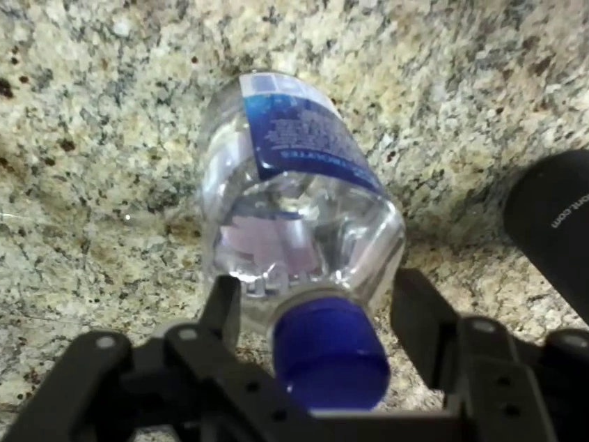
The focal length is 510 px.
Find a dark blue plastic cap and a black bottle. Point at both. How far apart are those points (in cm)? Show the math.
Dark blue plastic cap: at (330, 360), depth ≈ 12.6 cm
Black bottle: at (587, 210), depth ≈ 25.9 cm
Offset in the image plane ≈ 16.4 cm
Depth offset = 25.9 − 12.6 = 13.3 cm
Distance = √(offset in the image plane² + depth offset²) = √(16.4² + 13.3²) = 21.1 cm
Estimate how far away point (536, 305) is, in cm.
36.9
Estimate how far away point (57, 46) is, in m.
0.249
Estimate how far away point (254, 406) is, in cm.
9.0
